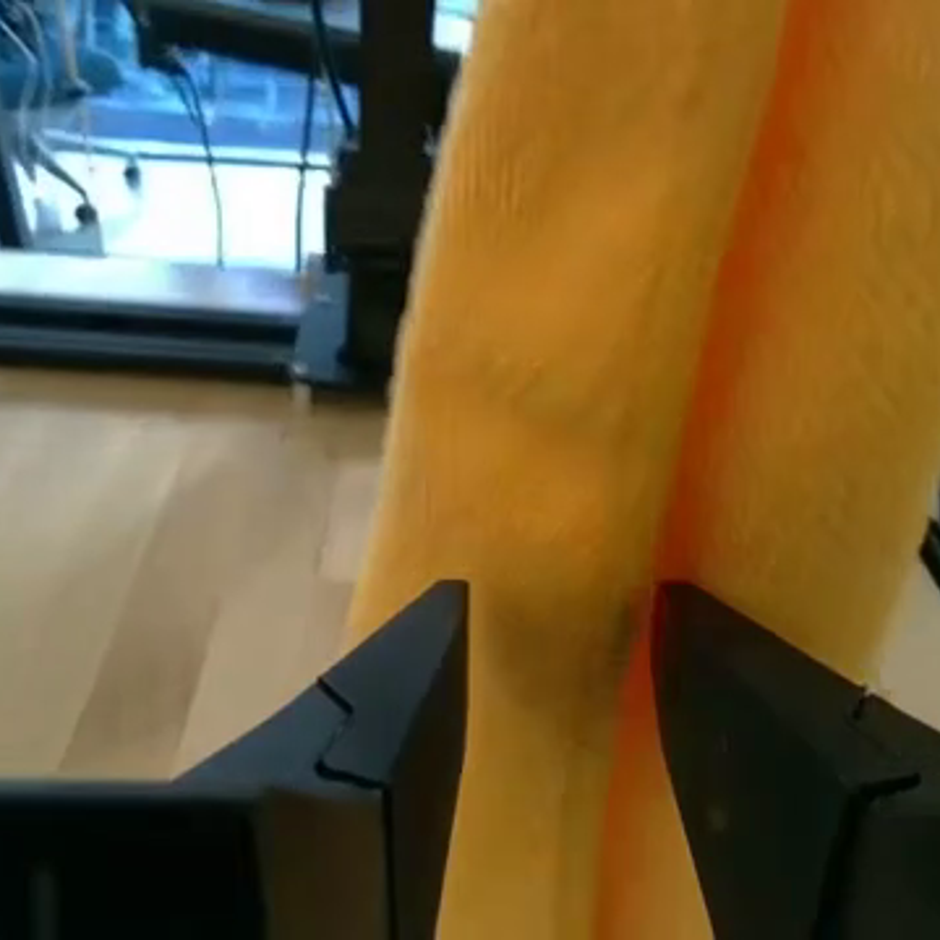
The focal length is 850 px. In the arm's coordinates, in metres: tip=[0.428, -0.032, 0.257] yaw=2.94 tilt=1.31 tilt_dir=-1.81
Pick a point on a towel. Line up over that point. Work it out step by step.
Towel: pixel (740, 168)
Spot straight below the gripper: (569, 624)
Offset right in the picture ~ 0.014 m
Offset up in the picture ~ 0.021 m
Picture right, in the arm's axes = (cos(yaw), sin(yaw)) = (cos(2.94), sin(2.94)) = (-0.980, 0.200)
Picture up, in the arm's axes = (-sin(yaw), cos(yaw)) = (-0.200, -0.980)
Move = offset right * picture right + offset up * picture up = 0.014 * (-0.980, 0.200) + 0.021 * (-0.200, -0.980) = (-0.018, -0.018) m
Goal = tip + move = (0.428, -0.032) + (-0.018, -0.018) = (0.410, -0.050) m
Distance to move = sqrt((-0.018)**2 + (-0.018)**2) = 0.025 m
Lined up to begin with (within 0.02 m)? 0.025 >= 0.02, so no
